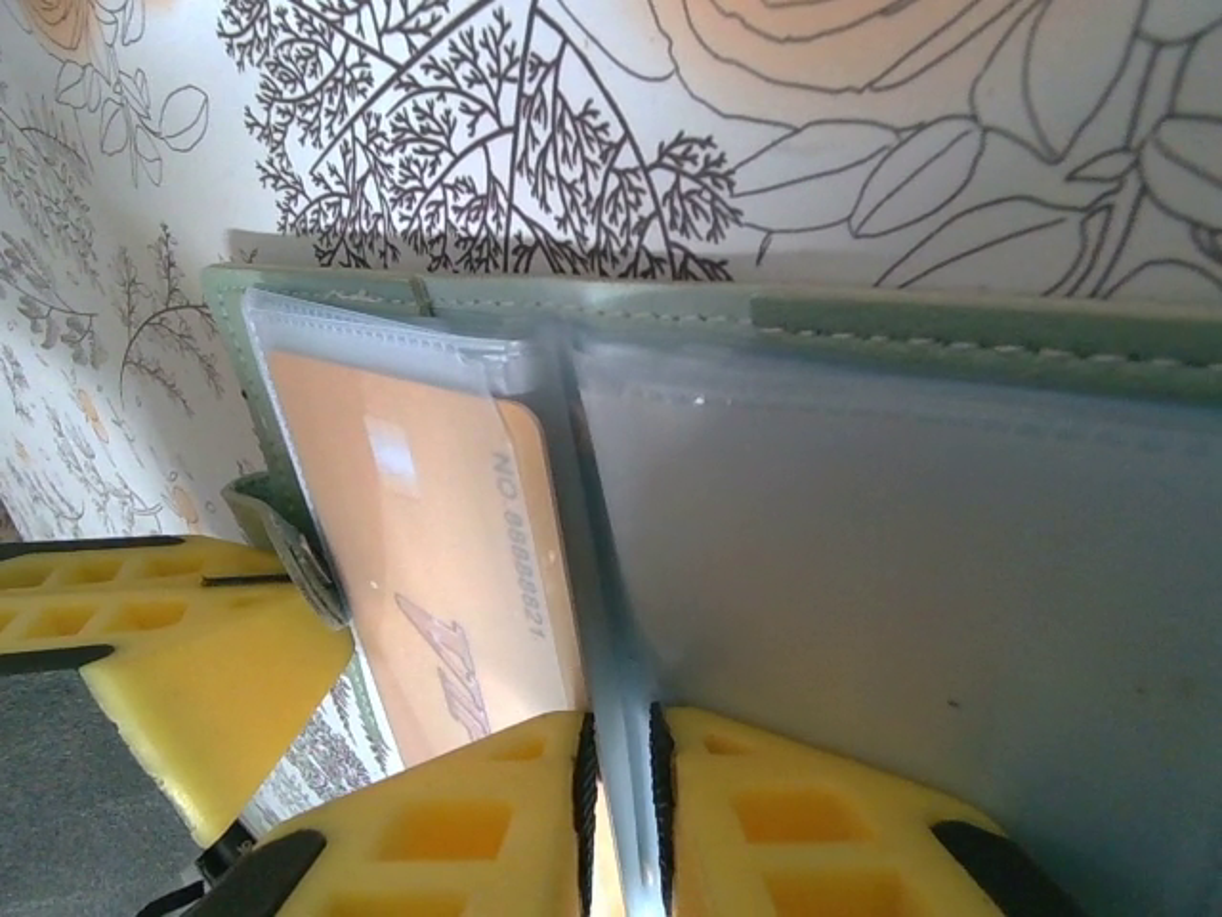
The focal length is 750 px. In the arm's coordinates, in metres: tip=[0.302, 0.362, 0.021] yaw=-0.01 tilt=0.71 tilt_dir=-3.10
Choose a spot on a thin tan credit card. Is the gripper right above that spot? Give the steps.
Thin tan credit card: pixel (426, 478)
Going straight down, the gripper lands at: (627, 741)
Error right in the image: about -0.029 m
Error up in the image: about 0.029 m
Image right, in the arm's axes = (cos(yaw), sin(yaw)) = (cos(-0.01), sin(-0.01)) = (1.000, -0.010)
Image up, in the arm's axes = (-sin(yaw), cos(yaw)) = (0.010, 1.000)
Move = error right * image right + error up * image up = -0.029 * (1.000, -0.010) + 0.029 * (0.010, 1.000) = (-0.029, 0.029) m
New position = tip + move = (0.302, 0.362) + (-0.029, 0.029) = (0.273, 0.391) m
Length of the move = sqrt((-0.029)^2 + 0.029^2) = 0.041 m
Lined up (within 0.02 m)? 0.041 >= 0.02, so no
